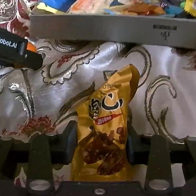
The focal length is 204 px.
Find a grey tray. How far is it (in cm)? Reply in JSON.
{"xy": [166, 35], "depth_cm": 20.2}
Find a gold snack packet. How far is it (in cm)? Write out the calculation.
Position in the image: (103, 129)
Opposite edges: (76, 120), (126, 124)
Size in pixels = sqrt((126 - 76)^2 + (124 - 120)^2) = 50 px
Physical size ≈ 3.2 cm
Distance from the camera = focal length * physical size / size in pixels = 204 * 3.2 / 50 = 13.1 cm
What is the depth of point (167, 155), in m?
0.073
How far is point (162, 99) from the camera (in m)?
0.168
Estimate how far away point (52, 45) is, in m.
0.264
